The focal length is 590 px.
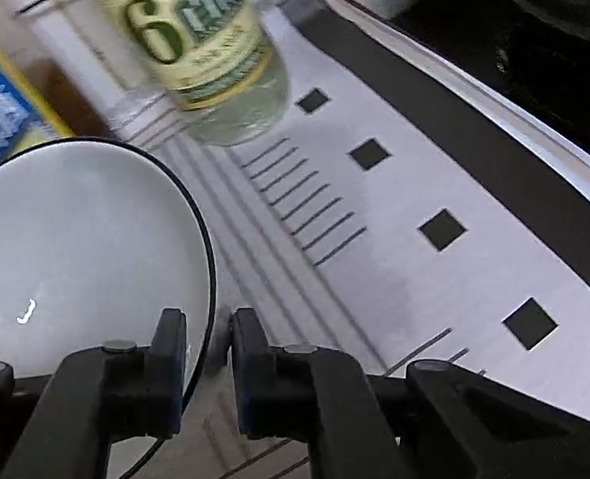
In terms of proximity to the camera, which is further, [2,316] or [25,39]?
[25,39]

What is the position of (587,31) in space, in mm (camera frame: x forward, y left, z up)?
(234, -134, 88)

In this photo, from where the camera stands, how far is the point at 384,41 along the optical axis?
322 mm

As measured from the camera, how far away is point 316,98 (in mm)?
316

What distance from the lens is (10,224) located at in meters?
0.177

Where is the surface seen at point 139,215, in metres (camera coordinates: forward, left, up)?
(0.173, 0.046, 0.007)

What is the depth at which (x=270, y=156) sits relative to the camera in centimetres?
30.4

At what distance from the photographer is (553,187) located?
234 millimetres

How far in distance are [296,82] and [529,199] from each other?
153mm

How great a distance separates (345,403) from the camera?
0.083m

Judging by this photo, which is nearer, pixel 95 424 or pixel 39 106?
pixel 95 424

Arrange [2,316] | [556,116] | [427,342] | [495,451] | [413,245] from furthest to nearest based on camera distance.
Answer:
[556,116] > [413,245] > [427,342] > [2,316] > [495,451]

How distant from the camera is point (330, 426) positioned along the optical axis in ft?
0.251

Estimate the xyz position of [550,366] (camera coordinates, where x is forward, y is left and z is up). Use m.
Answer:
(0.197, -0.091, -0.046)

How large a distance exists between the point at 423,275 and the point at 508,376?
5.5 cm

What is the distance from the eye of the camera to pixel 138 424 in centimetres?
9.2

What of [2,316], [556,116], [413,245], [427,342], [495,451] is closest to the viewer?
[495,451]

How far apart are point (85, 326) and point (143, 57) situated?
148 millimetres

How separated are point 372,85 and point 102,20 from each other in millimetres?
162

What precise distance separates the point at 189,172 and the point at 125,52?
9.2cm

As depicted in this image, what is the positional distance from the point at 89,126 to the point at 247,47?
0.090m

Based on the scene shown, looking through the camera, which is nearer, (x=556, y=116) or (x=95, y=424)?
(x=95, y=424)

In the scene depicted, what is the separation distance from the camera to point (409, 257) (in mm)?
243
